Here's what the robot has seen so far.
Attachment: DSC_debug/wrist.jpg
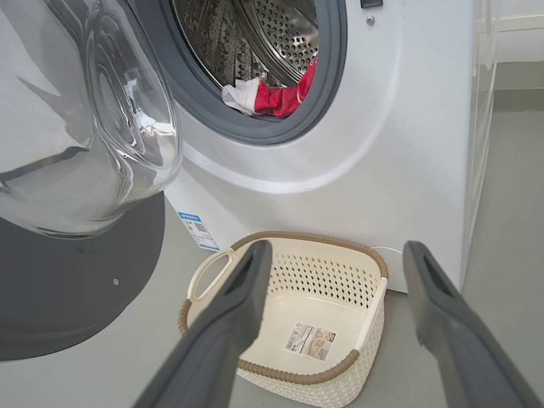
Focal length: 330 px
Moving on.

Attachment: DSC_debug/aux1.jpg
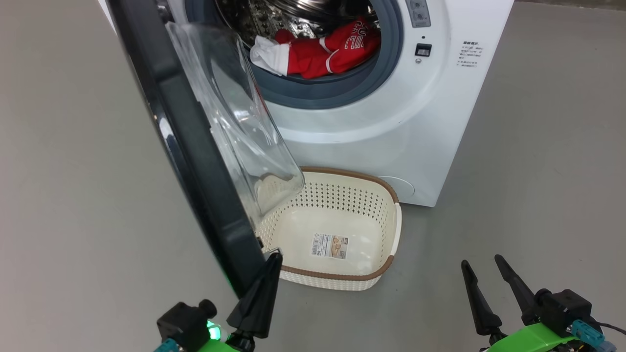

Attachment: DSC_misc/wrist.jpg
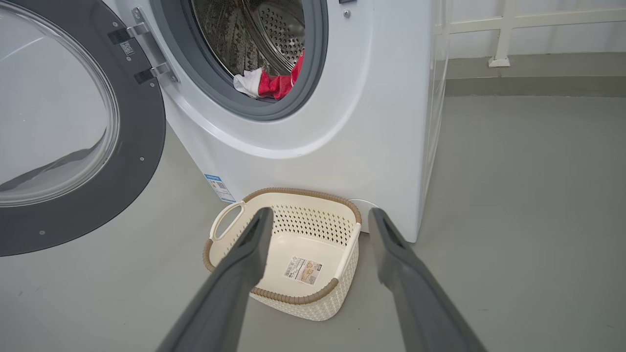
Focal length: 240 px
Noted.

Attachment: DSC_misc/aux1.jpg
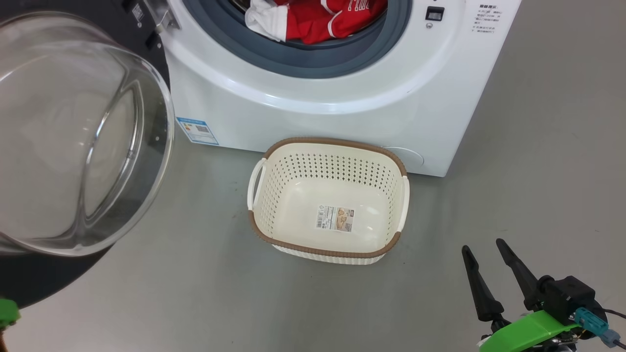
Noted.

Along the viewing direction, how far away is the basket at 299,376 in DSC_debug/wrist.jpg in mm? Approximately 350 millimeters
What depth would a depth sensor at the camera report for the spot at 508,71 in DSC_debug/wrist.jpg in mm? Approximately 865 millimeters
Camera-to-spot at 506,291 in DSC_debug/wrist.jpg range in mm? Approximately 474 millimeters
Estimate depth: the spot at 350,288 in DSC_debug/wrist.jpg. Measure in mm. Approximately 536 millimeters
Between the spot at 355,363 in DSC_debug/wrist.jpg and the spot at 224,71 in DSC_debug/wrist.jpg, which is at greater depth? The spot at 224,71 in DSC_debug/wrist.jpg
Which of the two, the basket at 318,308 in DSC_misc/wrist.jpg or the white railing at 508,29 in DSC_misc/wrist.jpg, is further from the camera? The white railing
